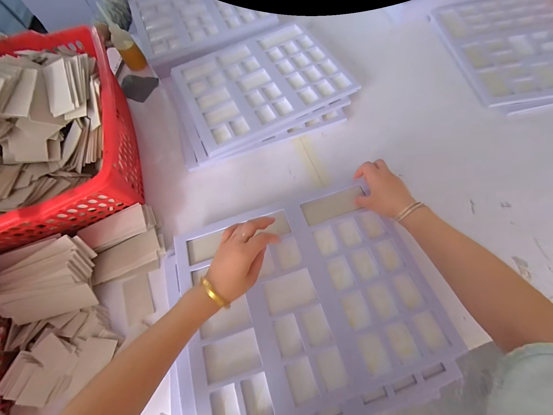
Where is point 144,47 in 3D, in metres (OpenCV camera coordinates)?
(-0.407, -0.493, 0.717)

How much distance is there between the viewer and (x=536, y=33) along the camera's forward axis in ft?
2.201

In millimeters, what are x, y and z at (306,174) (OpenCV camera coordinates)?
(74, -82, 572)

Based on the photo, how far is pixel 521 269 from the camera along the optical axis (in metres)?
0.442

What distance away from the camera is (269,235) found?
0.363 meters

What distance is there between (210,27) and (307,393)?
972 mm

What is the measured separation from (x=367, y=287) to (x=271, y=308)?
0.175m

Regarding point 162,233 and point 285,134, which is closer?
point 162,233

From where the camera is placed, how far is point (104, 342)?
0.435m

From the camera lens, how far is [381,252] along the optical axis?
1.439 ft

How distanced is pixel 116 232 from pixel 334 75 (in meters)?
0.655

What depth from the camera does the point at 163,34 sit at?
0.735 metres

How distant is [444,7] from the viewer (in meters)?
0.752

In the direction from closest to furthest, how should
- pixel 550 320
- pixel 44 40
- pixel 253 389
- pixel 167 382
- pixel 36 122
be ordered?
pixel 550 320 → pixel 253 389 → pixel 167 382 → pixel 36 122 → pixel 44 40

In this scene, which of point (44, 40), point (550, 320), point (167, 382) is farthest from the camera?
point (44, 40)

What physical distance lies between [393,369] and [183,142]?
0.655 metres

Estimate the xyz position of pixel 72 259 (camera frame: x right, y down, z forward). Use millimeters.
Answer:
(-383, 97, 437)

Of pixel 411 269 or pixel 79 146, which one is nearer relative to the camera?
pixel 411 269

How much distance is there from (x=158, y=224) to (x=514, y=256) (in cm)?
73.8

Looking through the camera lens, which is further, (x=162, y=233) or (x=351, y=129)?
(x=351, y=129)

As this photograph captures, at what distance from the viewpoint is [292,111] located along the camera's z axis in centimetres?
59.1

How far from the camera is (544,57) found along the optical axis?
2.033 ft

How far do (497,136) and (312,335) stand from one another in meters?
0.658
